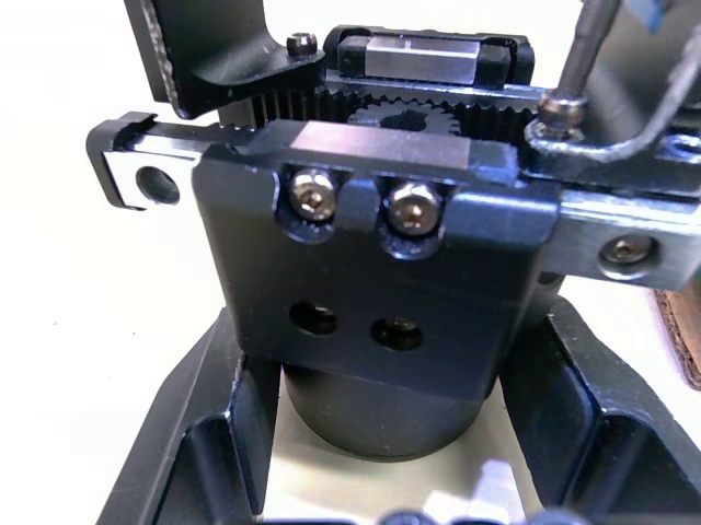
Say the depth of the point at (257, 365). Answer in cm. 7.7cm.
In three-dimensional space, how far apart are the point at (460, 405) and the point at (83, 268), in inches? 4.3in.
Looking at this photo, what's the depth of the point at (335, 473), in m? 0.085m.
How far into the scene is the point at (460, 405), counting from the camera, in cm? 8.4cm.
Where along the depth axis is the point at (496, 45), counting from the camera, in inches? 2.9in.
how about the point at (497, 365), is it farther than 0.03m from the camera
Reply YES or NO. YES.
